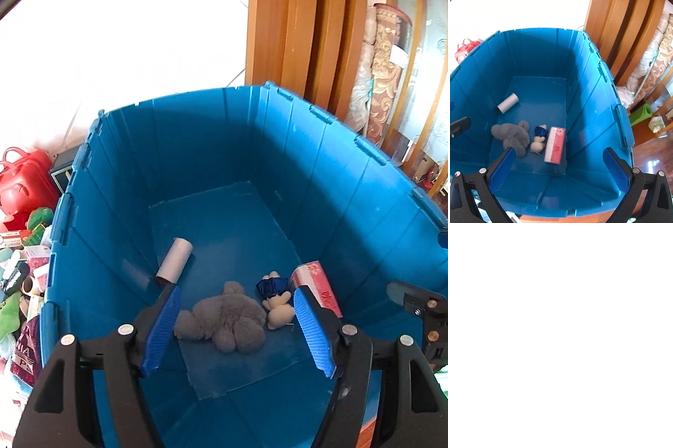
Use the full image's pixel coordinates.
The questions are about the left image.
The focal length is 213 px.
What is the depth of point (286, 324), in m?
0.351
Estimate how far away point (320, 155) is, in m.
0.332
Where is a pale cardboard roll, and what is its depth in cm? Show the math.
Position in the image: (174, 264)
Endpoints: (165, 256), (185, 266)
Span in the image = sqrt((185 - 165)**2 + (266 - 256)**2) = 22 px
Real span ~ 4.5 cm
Distance = focal length * real span / span in the image = 213 * 4.5 / 22 = 43.6 cm
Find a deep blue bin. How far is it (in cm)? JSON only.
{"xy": [202, 138], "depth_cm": 47.6}
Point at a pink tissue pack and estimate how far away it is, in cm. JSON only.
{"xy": [319, 286], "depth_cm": 33.1}
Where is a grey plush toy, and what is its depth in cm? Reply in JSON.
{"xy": [226, 321], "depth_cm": 33.1}
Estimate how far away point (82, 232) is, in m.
0.170
